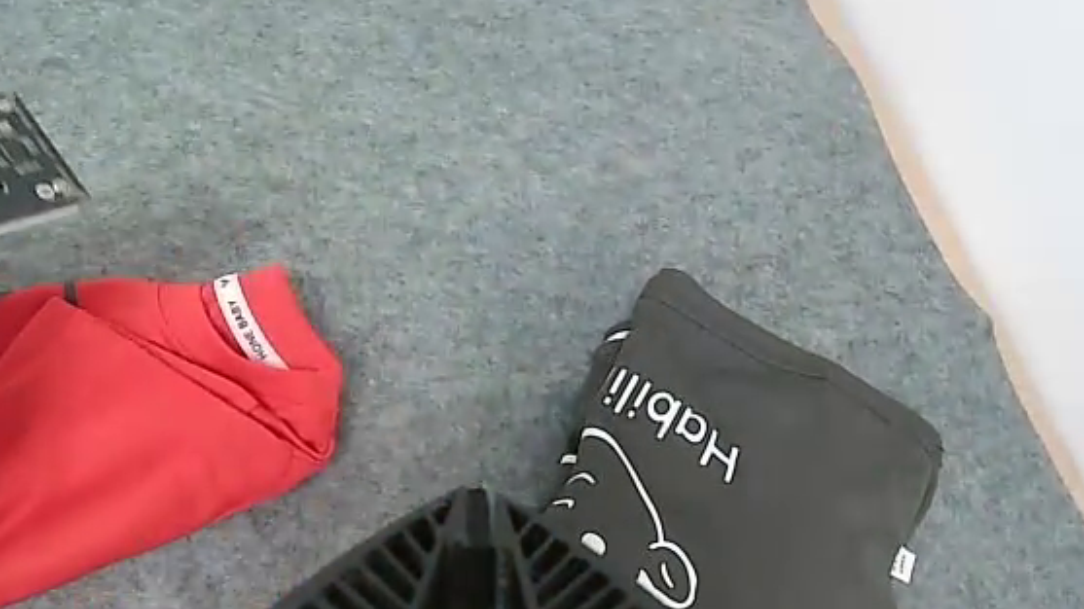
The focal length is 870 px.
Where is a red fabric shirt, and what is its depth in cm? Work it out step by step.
Position in the image: (108, 415)
Edges: (102, 282), (129, 555)
Apparent size = √((129 − 102)² + (555 − 282)²) = 274 px
Real size ≈ 10.8 cm
Distance from the camera = focal length × real size ÷ apparent size = 870 × 10.8 ÷ 274 = 34.3 cm
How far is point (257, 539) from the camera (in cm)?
34.6
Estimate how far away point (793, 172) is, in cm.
53.1
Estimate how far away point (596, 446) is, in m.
0.370
